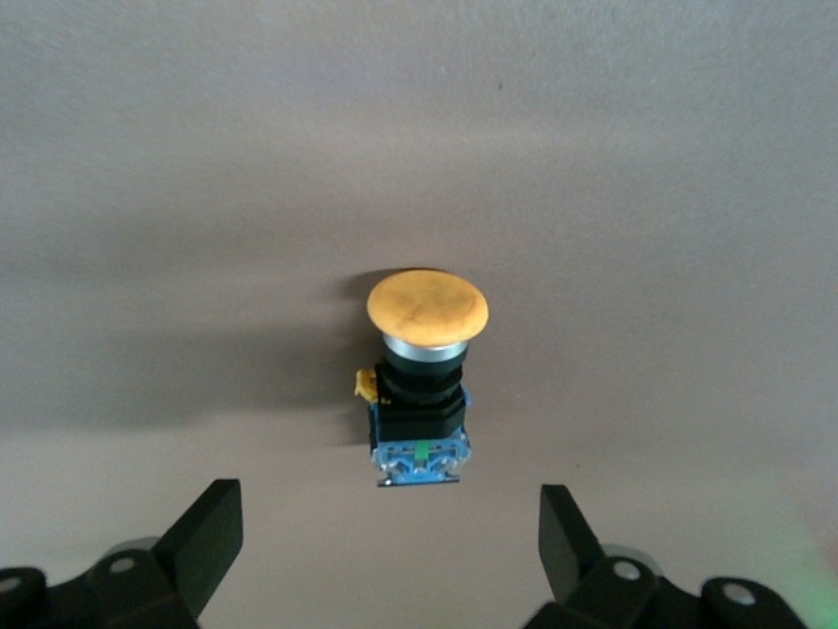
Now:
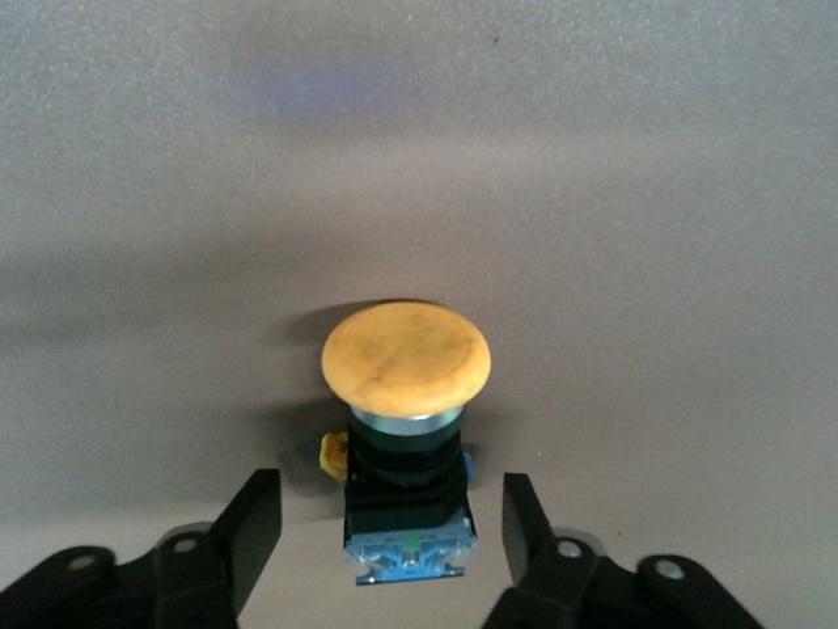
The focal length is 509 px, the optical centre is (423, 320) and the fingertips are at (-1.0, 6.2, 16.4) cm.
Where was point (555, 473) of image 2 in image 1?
[529, 412]
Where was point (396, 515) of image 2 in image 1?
[413, 427]
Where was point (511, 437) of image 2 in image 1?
[496, 380]
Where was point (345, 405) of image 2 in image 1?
[382, 341]
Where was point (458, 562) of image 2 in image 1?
[455, 471]
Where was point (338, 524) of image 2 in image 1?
[358, 447]
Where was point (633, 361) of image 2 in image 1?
[606, 322]
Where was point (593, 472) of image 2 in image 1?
[559, 412]
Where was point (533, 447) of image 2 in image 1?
[513, 390]
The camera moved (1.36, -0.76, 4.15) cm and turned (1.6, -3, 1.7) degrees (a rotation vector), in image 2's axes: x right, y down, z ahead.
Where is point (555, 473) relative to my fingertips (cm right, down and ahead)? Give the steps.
Same point in image 1: (529, 412)
Lens distortion: small
Corrected for the turn = (529, 412) rotated by (-1.6, 3, -1.7) degrees = (561, 424)
Shift in y = 424 - 473 = -49 px
Pixels from centre = 424 - 320 = 104 px
Depth = (focal length * move down - pixels from centre * move ahead) / shift = (509 * (-0.76) - 104 * 4.15) / (-49) = (-386.84 - 431.6) / (-49) = -818.44 / (-49) = 16.7 cm
Right of the camera = (x - centre x) * depth / focal length = (555 - 423) * 16.7 / 509 = 4.3 cm
Down from the camera = (y - centre y) * depth / focal length = (473 - 320) * 16.7 / 509 = 5.0 cm
From the fingertips = (right, down, depth) - fingertips = (4.3, 5.0, 16.7) - (-1.0, 6.2, 16.4) = (5.3, -1.2, 0.3) cm
Would closing now pinch that exact spot? no
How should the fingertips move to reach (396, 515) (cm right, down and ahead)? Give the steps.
Same point in image 1: (413, 427)
Lens distortion: small
Corrected for the turn = (413, 427) rotated by (-1.6, 3, -1.7) degrees = (443, 442)
Shift in y = 442 - 515 = -73 px
Pixels from centre = 442 - 320 = 122 px
Depth = (focal length * move down - pixels from centre * move ahead) / shift = (509 * (-0.76) - 122 * 4.15) / (-73) = (-386.84 - 506.3) / (-73) = -893.14 / (-73) = 12.2 cm
Right of the camera = (x - centre x) * depth / focal length = (396 - 423) * 12.2 / 509 = -0.6 cm
Down from the camera = (y - centre y) * depth / focal length = (515 - 320) * 12.2 / 509 = 4.7 cm
From the fingertips = (right, down, depth) - fingertips = (-0.6, 4.7, 12.2) - (-1.0, 6.2, 16.4) = (0.4, -1.5, -4.2) cm
Would closing now pinch that exact spot? no
